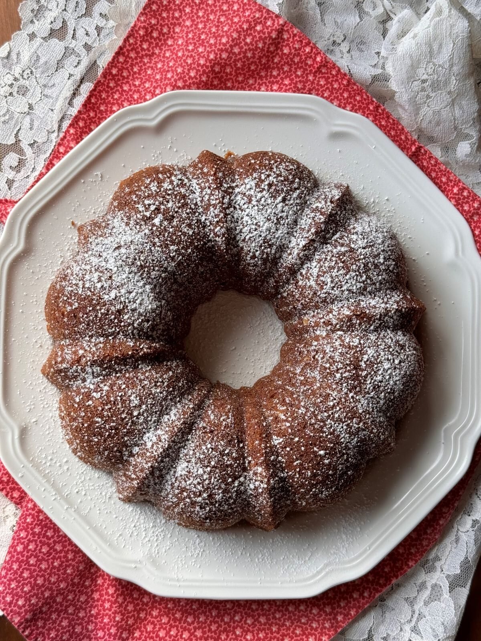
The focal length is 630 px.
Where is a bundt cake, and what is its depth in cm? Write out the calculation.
Location: (170, 392)
Edges: (96, 466), (370, 215)
Size in pixels = √((370 - 96)² + (466 - 215)²) = 372 px
Physical size ≈ 24.3 cm
Distance = focal length · physical size / size in pixels = 630 · 24.3 / 372 = 41.2 cm
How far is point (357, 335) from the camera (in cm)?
40.8
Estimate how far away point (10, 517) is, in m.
0.475
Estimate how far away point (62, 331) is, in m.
0.421
